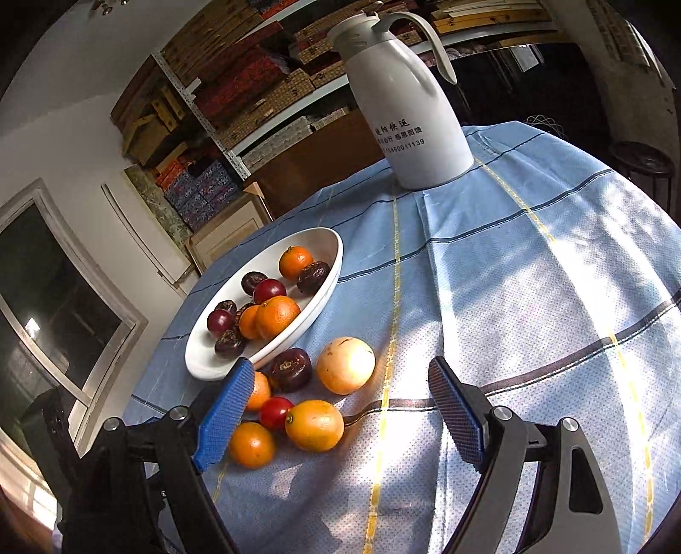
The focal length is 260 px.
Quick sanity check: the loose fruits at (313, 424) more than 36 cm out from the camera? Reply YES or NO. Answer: NO
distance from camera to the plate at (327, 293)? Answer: 25.4 cm
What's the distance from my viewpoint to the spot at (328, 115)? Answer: 103.3 cm
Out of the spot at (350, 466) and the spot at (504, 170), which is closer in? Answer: The spot at (350, 466)
